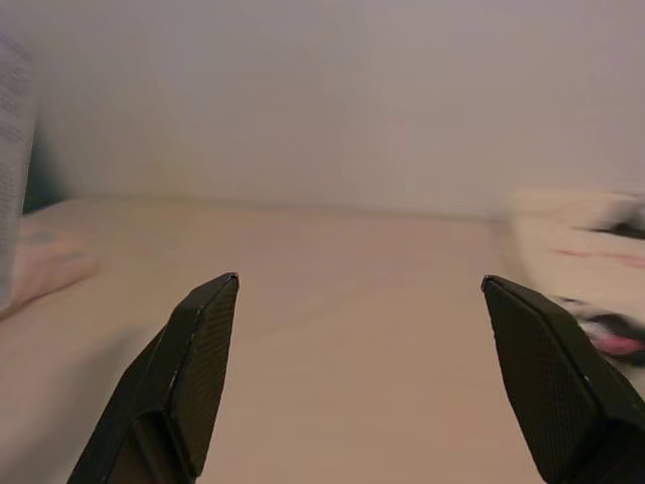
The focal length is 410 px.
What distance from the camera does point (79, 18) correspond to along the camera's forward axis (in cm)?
87.1

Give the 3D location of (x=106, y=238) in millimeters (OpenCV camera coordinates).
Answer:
(-461, 2, 874)

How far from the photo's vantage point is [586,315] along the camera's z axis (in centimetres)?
51.5

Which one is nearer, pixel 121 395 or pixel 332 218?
pixel 121 395

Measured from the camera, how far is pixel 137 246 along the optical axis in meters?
0.841

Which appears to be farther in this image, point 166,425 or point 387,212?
point 387,212

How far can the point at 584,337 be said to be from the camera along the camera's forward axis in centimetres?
7.7

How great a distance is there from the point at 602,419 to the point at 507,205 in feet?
2.790

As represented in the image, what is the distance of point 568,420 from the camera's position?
2.81 inches

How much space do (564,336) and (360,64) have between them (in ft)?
2.669

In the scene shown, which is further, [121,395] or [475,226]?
[475,226]

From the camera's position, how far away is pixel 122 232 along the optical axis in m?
0.893

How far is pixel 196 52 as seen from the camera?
850 millimetres

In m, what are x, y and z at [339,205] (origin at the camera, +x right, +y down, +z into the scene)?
(0.040, -0.074, 0.947)

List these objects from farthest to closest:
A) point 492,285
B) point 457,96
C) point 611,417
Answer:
1. point 457,96
2. point 492,285
3. point 611,417

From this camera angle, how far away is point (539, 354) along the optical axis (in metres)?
0.081

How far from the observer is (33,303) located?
721 mm

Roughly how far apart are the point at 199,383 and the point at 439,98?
32.81 inches

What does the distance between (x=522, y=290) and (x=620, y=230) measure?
2.716 ft

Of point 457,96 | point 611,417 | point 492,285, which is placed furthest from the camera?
point 457,96

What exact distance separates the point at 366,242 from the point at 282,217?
21.1 centimetres

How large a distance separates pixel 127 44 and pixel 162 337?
0.984m

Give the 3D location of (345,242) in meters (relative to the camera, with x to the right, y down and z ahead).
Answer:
(0.046, 0.010, 0.812)
